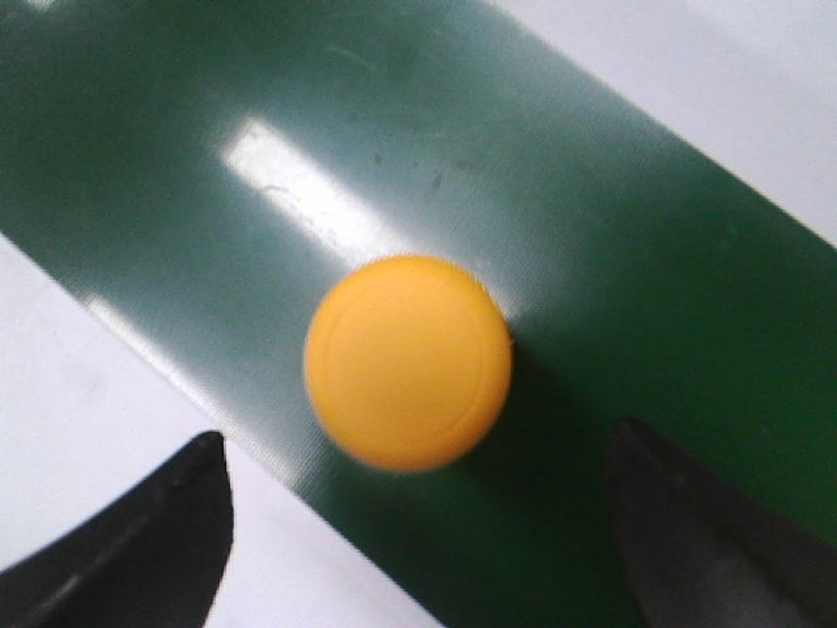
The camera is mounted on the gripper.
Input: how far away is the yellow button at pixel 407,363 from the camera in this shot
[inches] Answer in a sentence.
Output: Seen from the camera, the yellow button at pixel 407,363 lies at a depth of 4.5 inches.
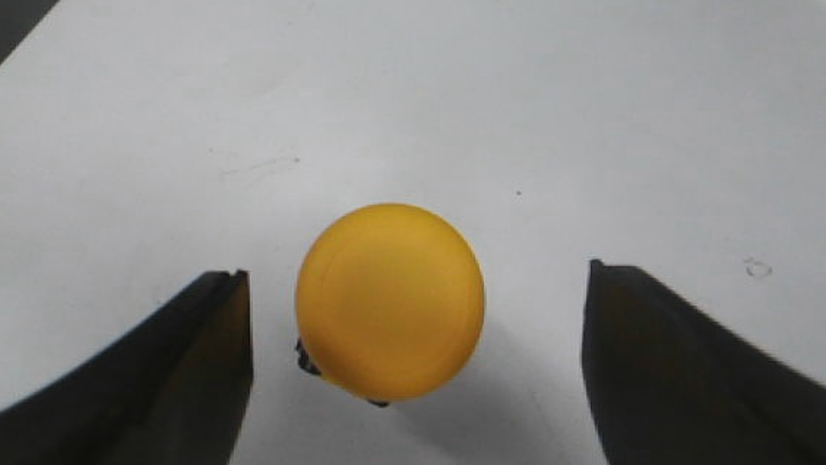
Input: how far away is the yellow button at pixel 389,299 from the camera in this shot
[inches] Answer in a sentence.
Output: Seen from the camera, the yellow button at pixel 389,299 lies at a depth of 5.6 inches.
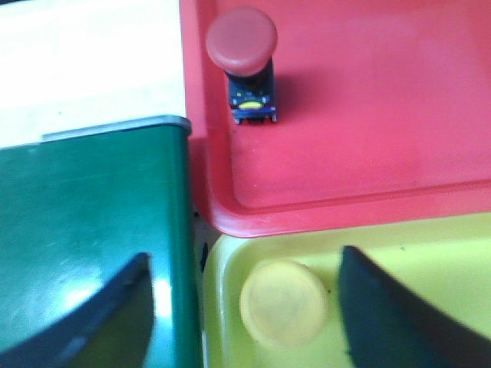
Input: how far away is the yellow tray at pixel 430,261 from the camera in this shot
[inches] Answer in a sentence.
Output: Seen from the camera, the yellow tray at pixel 430,261 lies at a depth of 9.2 inches.
